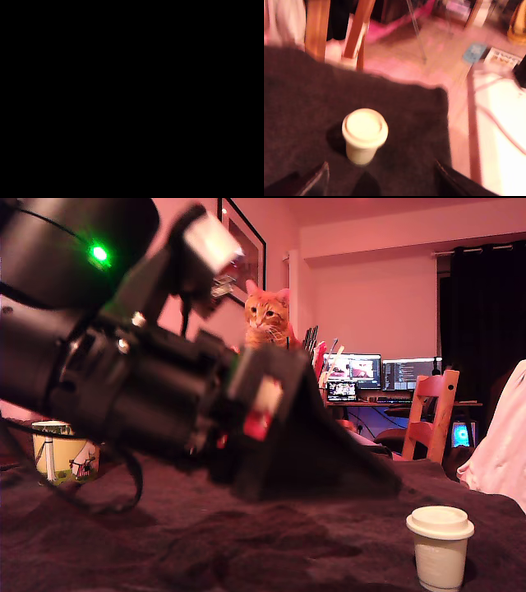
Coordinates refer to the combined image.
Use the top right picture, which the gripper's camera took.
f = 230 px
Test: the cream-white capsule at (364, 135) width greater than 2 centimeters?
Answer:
yes
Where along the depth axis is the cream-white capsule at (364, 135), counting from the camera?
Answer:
approximately 174 millimeters
